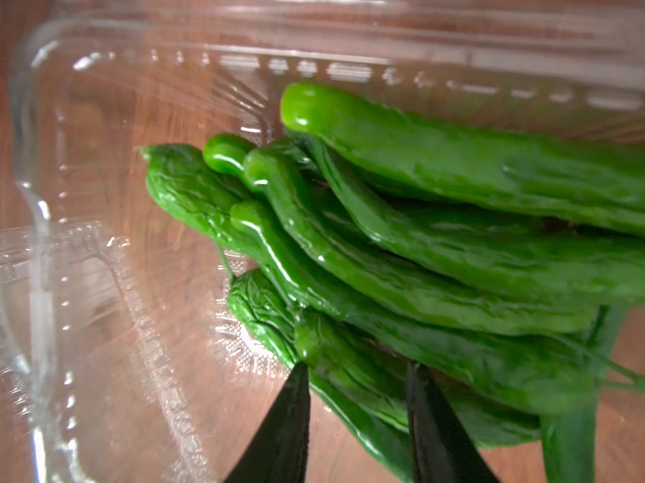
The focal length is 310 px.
Lateral offset direction of the pepper located at (447, 156) relative to the TCP: left or right? Reply in plain English. The pepper located at (447, 156)? right.
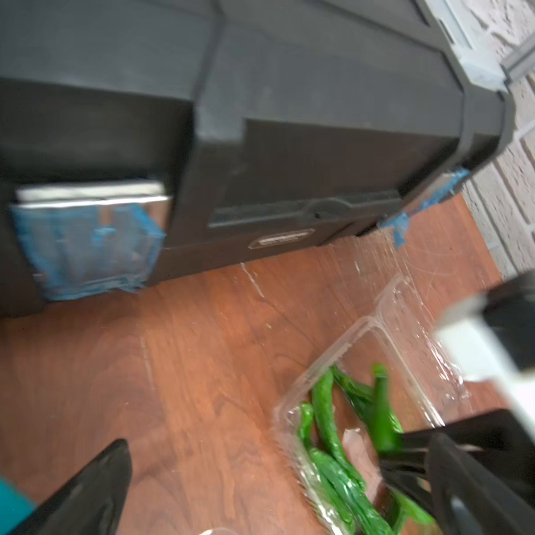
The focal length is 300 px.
Lateral offset direction of the pepper located at (322, 391) relative to the TCP: left or right? Reply in plain English. The pepper located at (322, 391)? right.
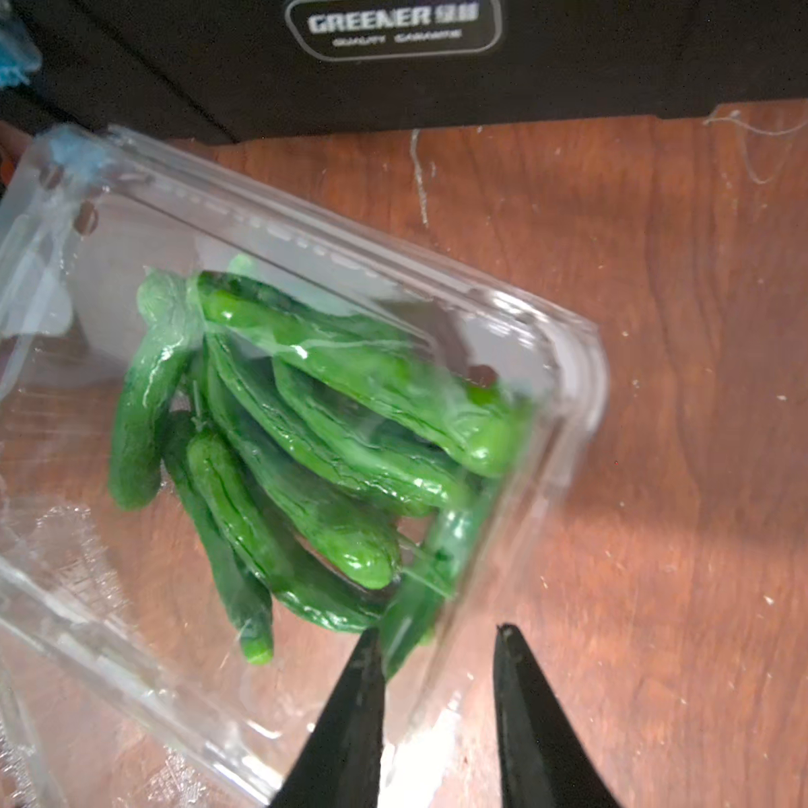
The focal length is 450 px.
Lateral offset direction of the pepper located at (245, 596) relative to the TCP: left or right? Reply in plain English. The pepper located at (245, 596)? left.
